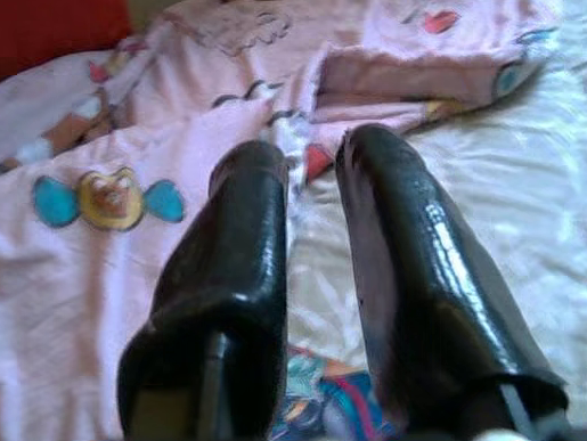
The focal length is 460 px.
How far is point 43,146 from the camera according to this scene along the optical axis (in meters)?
0.540

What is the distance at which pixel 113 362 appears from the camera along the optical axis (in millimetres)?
374

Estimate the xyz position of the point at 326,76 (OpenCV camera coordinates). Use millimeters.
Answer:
(43, -188, 592)

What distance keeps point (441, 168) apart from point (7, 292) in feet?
1.559

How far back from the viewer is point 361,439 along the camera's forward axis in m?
0.346

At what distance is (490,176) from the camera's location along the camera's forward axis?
541 millimetres

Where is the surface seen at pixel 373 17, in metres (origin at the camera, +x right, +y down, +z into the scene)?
(0.134, -0.342, 0.753)

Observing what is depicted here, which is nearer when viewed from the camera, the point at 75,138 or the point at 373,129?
the point at 373,129

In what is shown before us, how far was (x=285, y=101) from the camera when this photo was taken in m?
0.534

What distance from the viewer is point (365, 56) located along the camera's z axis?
1.916 feet

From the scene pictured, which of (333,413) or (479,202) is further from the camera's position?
(479,202)

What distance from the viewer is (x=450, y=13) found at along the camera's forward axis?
754 millimetres

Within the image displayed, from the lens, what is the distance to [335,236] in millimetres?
487

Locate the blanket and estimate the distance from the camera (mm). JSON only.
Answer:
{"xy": [115, 277], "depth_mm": 412}

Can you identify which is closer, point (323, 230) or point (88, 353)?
point (88, 353)

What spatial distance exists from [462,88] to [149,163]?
41.4 centimetres

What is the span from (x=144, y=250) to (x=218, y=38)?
1.497 ft

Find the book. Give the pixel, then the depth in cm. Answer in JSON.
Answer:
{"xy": [319, 388], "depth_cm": 37.2}

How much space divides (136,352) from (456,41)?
2.423ft
